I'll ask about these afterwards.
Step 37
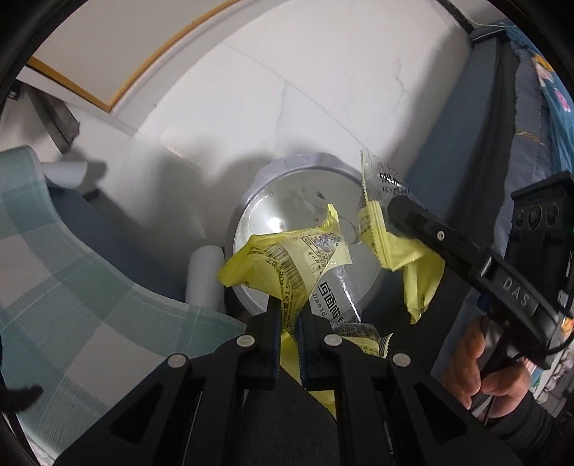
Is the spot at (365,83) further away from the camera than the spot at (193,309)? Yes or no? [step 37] Yes.
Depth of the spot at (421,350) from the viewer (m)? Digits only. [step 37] 0.210
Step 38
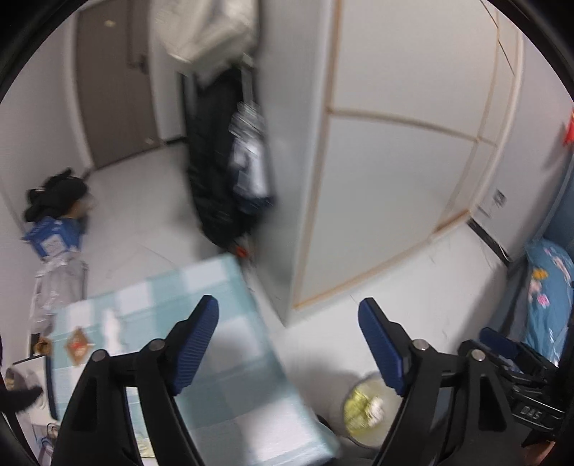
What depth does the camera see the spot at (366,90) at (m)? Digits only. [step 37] 0.409
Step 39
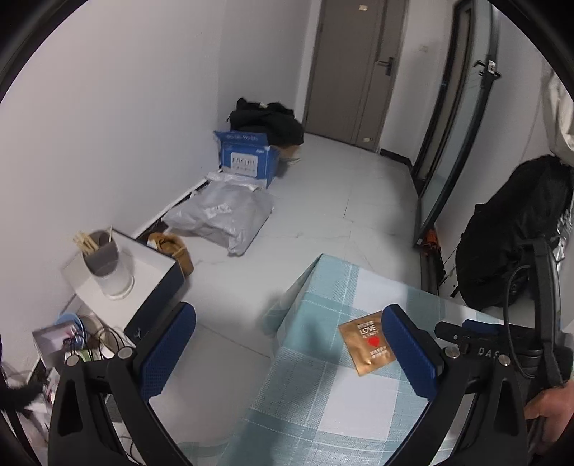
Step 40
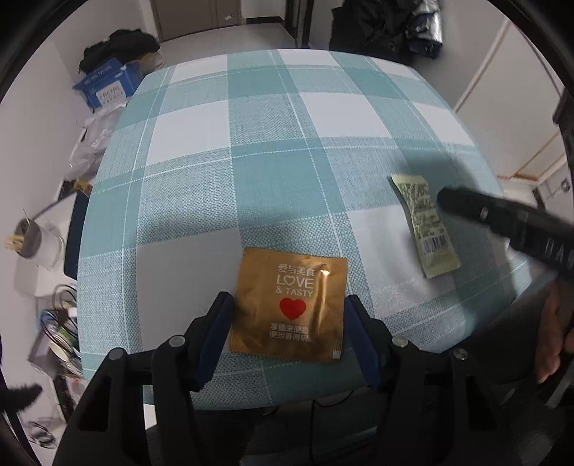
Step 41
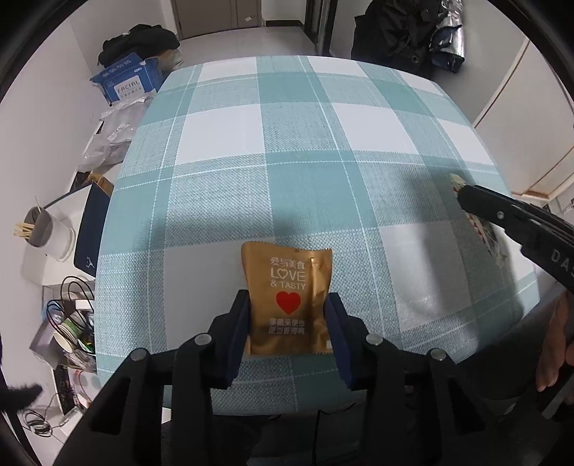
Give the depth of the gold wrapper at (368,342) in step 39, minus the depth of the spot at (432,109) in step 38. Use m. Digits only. -0.142
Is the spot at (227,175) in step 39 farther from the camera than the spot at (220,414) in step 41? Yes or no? Yes.
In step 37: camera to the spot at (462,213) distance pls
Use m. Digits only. 0.263
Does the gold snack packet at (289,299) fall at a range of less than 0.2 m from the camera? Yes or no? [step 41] Yes.
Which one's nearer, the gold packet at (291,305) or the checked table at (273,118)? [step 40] gold packet
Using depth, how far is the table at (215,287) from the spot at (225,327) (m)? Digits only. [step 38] 0.074
